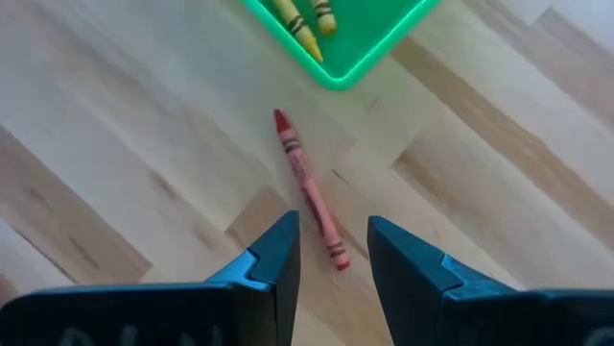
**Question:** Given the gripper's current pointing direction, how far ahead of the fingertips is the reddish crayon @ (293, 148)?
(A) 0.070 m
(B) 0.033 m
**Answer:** A

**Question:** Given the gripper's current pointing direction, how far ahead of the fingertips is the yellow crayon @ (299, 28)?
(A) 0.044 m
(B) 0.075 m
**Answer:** B

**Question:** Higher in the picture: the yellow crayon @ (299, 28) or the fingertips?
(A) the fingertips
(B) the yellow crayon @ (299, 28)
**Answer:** B

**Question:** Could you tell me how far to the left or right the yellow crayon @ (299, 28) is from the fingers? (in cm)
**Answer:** 1.7 cm left.

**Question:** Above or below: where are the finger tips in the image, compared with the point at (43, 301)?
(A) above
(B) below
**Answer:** A

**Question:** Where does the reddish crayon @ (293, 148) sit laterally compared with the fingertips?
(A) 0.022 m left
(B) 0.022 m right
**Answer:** A

